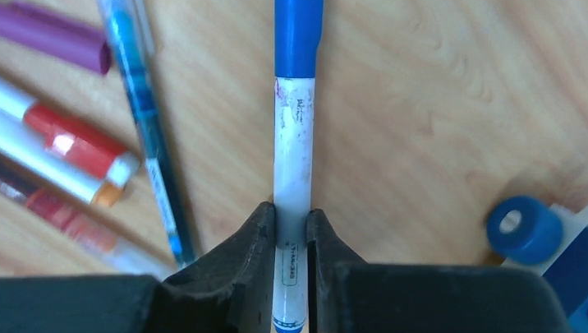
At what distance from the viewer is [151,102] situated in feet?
0.427

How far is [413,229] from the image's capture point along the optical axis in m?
0.158

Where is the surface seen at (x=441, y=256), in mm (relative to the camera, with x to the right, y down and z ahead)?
(70, 43, 163)

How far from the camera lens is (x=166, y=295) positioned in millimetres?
40

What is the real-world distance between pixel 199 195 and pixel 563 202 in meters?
0.164

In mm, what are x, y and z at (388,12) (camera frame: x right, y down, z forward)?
(35, -57, 129)

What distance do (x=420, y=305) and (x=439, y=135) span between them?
0.125 m

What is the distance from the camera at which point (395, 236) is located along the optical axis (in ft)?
0.520

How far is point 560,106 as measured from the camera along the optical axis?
0.466 ft

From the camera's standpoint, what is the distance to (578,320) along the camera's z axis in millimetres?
119

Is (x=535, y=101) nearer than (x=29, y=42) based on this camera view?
No

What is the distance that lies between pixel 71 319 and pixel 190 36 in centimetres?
11.7

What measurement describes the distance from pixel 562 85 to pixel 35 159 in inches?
8.16

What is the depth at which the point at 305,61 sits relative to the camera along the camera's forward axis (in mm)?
120

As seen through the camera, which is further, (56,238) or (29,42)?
(56,238)

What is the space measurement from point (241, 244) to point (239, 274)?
0.022 metres

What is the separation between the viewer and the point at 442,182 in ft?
0.495

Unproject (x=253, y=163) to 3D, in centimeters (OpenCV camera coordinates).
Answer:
(-1.7, -0.1, 14.6)

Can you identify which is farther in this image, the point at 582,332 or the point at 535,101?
the point at 535,101

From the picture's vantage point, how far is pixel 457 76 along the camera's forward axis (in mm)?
137

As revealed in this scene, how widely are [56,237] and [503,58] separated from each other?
199 mm
